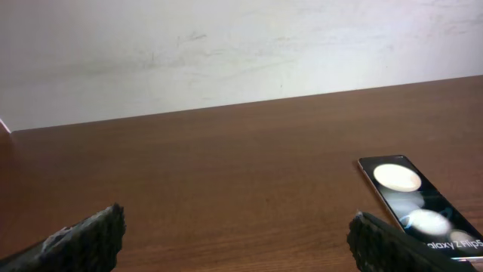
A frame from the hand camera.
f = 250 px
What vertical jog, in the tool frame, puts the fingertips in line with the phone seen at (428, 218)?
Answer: Go 132 mm down.
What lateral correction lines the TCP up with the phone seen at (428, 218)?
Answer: Looks like 211 mm right.
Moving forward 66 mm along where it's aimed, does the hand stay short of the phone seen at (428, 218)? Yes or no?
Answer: Yes.
